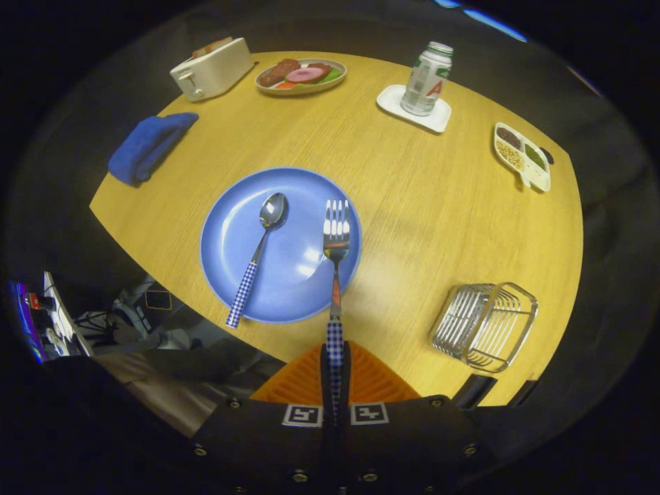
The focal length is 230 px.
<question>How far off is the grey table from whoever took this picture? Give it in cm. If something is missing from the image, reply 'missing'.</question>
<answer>missing</answer>
<question>Tell me how far it is between the surface at (389, 304) and the surface at (482, 382). Give it in cm.</question>
<answer>21.5</answer>
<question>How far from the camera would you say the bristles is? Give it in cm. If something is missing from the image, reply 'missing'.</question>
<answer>missing</answer>
<question>Of the surface at (506, 200) and the surface at (252, 97), which sits deeper in the scene?</question>
<answer>surface at (252, 97)</answer>
<question>How far from the camera would you say the round blue plate is? Give it in cm. If something is missing from the image, reply 'missing'.</question>
<answer>26.9</answer>
<question>What is the distance between the camera and the matching spoon? Give it in cm. If something is missing from the image, reply 'missing'.</question>
<answer>26.4</answer>
